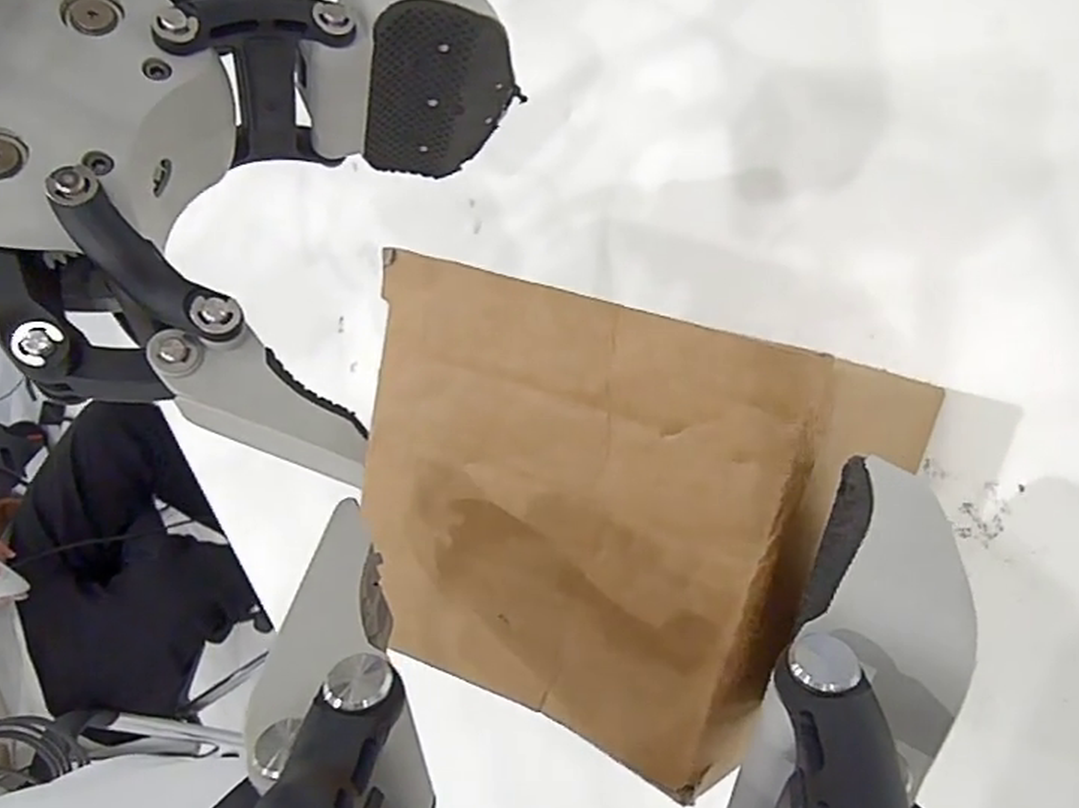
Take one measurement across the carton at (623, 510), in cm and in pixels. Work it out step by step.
True size ≈ 7.6 cm
Edges: (570, 729), (671, 319)
Size in pixels = √((671 - 570)² + (729 - 319)²) = 422 px
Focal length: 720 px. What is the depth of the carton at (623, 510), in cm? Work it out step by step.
Distance = focal length × true size / size in pixels = 720 × 7.6 / 422 = 13.0 cm
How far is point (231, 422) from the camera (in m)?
0.145
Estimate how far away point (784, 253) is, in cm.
19.1
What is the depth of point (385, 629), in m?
0.107
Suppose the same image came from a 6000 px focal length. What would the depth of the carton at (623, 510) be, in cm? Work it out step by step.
Distance = focal length × true size / size in pixels = 6000 × 7.6 / 422 = 108.1 cm
